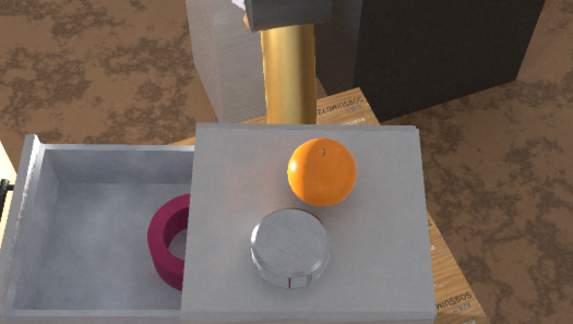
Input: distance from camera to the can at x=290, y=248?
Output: 86.7 centimeters
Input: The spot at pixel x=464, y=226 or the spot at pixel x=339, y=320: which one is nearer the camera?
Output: the spot at pixel x=339, y=320
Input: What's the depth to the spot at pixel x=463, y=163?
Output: 265.5 centimeters
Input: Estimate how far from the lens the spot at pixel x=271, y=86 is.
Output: 126.8 centimeters
